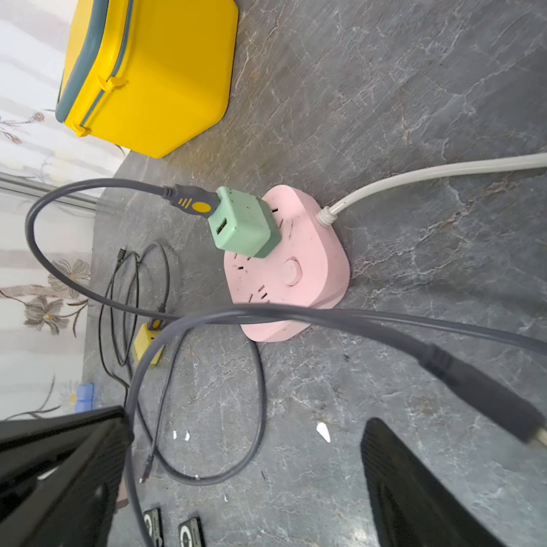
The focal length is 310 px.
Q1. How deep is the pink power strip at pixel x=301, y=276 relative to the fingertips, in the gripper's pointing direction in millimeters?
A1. Approximately 120 millimeters.

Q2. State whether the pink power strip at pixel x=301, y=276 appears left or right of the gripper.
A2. Right.

